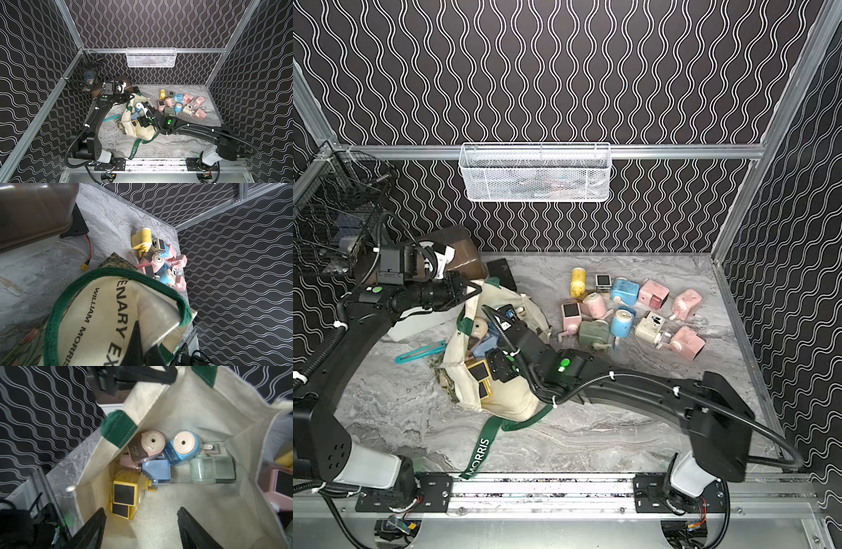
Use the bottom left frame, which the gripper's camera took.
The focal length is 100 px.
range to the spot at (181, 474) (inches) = 12.1
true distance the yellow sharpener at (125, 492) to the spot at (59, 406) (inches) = 17.5
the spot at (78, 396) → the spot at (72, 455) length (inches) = 9.6
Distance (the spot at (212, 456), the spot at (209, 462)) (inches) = 0.7
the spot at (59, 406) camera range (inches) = 16.3
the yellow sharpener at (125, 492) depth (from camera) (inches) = 8.1
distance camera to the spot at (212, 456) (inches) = 9.9
